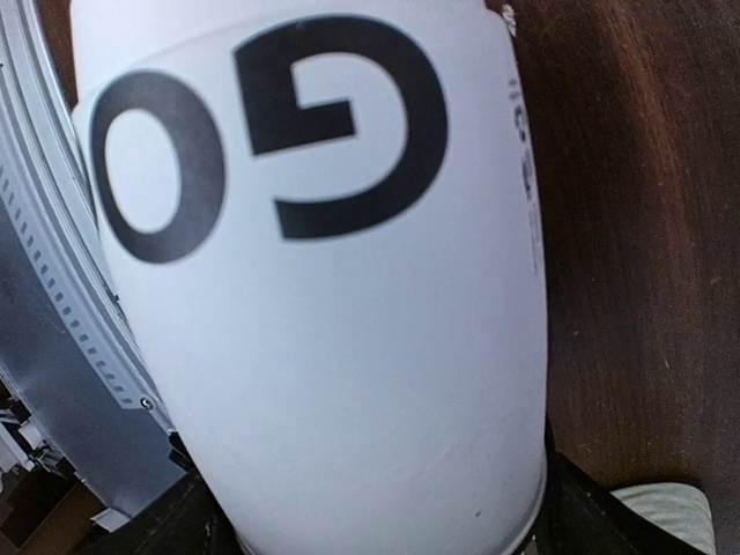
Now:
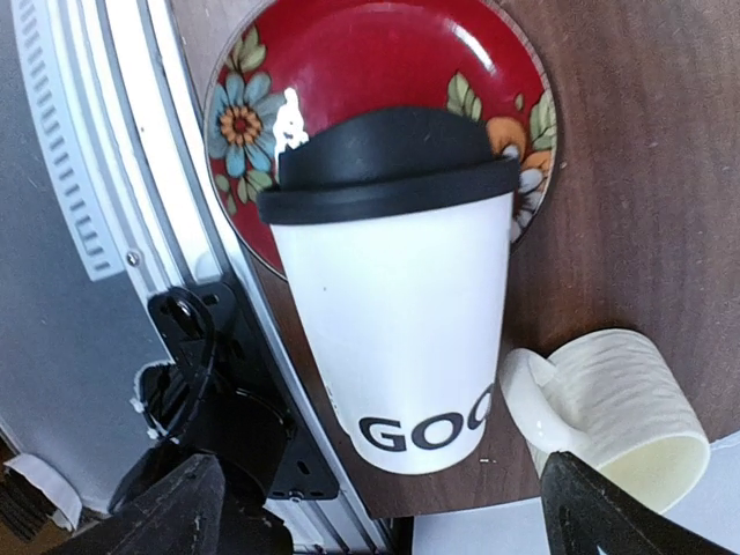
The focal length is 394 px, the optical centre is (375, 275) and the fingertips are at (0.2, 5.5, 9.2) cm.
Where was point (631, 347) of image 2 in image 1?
[679, 517]
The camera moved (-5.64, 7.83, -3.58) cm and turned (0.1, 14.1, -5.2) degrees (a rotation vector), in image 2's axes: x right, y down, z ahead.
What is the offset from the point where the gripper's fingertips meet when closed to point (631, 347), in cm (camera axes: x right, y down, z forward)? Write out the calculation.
In image 1: (679, 517)
Lens distortion: too large to triangulate
Depth ~ 18.1 cm
Right of the camera ~ 14.0 cm
Down from the camera ~ 4.0 cm
Offset = (right, down, depth) - fingertips = (14.0, 4.0, 18.1) - (0.2, 5.5, 9.2) = (13.8, -1.5, 8.9) cm
Between the fingers? no
